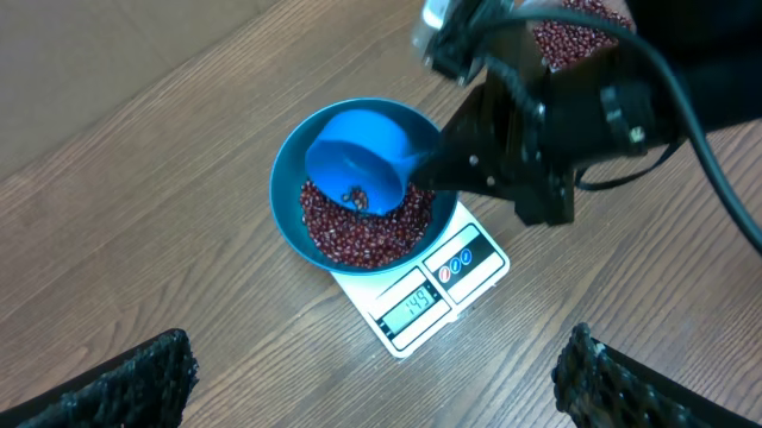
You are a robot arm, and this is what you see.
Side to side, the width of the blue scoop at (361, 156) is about 8 cm.
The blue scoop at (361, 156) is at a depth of 30 cm.
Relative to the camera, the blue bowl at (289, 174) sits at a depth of 37 cm.
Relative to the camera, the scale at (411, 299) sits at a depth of 39 cm.
